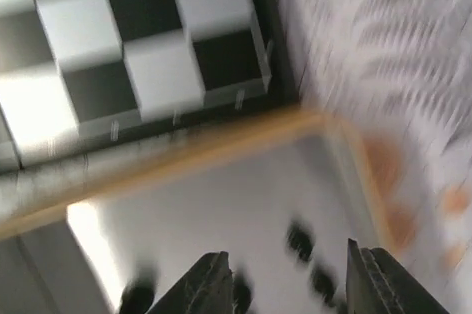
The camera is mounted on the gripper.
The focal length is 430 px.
> What's the gripper-frame vertical offset between the gripper's line and the board at (67, 13)?
Target offset 3.2 cm up.
> left shift needed to align gripper with the board at (67, 13)? Write 1 for yes and 0 for no.
1
> How much distance separates the camera from the black pawn at (300, 240)?
It's about 24.5 cm away.
> How much distance separates the camera from the board at (67, 13)?
Estimated at 19.8 cm.
